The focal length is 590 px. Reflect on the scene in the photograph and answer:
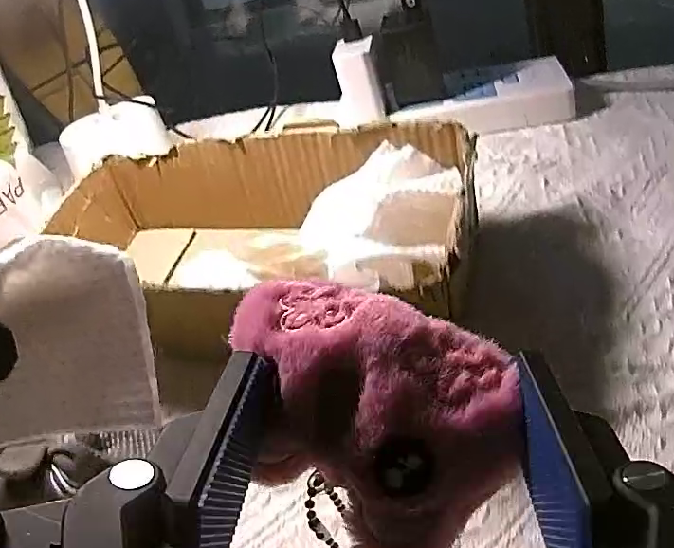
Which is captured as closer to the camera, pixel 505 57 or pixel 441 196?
pixel 441 196

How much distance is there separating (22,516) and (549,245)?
0.958 ft

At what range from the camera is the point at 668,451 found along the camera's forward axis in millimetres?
199

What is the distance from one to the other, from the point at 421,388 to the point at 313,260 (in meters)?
0.16

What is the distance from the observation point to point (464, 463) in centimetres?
10.5

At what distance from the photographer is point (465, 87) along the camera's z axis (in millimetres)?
434

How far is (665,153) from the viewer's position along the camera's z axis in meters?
0.34

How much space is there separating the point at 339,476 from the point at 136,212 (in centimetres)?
35.0

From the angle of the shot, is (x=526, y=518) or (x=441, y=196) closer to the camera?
(x=526, y=518)

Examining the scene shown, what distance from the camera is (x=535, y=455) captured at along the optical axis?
0.323 ft

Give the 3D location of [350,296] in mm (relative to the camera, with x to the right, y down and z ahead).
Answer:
(3, 5, 131)

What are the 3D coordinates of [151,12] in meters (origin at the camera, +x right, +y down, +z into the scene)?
(-0.206, -0.274, 0.560)

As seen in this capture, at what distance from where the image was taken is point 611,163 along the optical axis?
1.154ft

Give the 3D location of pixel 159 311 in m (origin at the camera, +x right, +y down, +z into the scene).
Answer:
(-0.088, 0.020, 0.281)

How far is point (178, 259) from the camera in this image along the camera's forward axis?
15.39 inches

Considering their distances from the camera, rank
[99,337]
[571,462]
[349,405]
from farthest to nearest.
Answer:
1. [99,337]
2. [349,405]
3. [571,462]

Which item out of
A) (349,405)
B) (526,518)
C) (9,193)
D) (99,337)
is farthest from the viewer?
(9,193)

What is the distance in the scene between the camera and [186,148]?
37.2 cm

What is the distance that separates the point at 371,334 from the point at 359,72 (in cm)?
32.9

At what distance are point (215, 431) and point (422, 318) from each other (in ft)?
0.17

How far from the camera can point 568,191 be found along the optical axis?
0.34 meters

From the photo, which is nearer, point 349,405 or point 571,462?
point 571,462

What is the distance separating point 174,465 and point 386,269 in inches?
5.78
